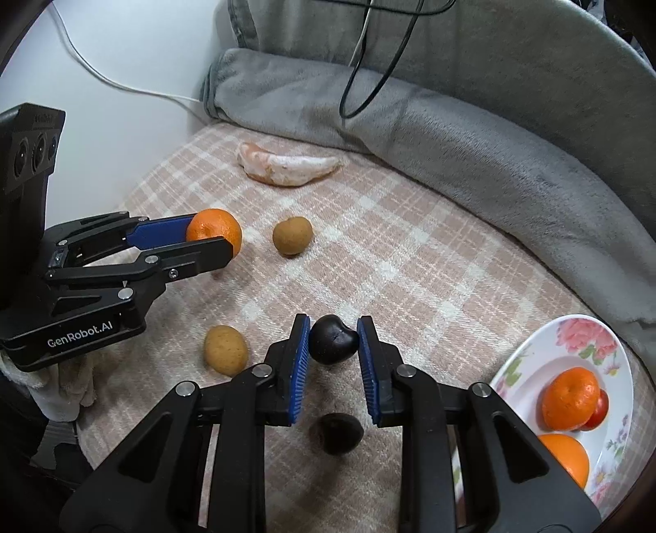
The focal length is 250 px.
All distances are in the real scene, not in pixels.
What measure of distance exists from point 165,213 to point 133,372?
154mm

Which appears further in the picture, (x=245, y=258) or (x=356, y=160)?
(x=356, y=160)

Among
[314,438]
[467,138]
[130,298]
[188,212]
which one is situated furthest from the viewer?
[188,212]

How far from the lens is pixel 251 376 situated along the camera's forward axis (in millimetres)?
74

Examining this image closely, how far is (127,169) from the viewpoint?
0.25m

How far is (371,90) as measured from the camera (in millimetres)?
180

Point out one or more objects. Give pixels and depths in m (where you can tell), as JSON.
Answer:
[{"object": "flowered white plate", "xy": [574, 345]}, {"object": "dark heart-shaped fruit", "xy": [332, 345], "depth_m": 0.110}]

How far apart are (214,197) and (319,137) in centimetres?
11.6

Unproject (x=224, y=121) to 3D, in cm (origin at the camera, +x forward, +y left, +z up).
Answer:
(29.2, 14.7, 19.2)

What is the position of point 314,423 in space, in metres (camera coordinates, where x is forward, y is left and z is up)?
(0.120, 0.009, -0.092)

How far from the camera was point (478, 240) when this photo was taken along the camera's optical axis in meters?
0.17

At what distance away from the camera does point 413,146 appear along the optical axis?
177 millimetres

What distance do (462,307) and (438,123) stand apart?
132 mm

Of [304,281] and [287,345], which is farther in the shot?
[304,281]

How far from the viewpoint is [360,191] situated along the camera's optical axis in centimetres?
19.9

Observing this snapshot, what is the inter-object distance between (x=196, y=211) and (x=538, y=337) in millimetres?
274

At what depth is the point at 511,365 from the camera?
0.09 meters

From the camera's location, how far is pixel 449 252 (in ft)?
0.55
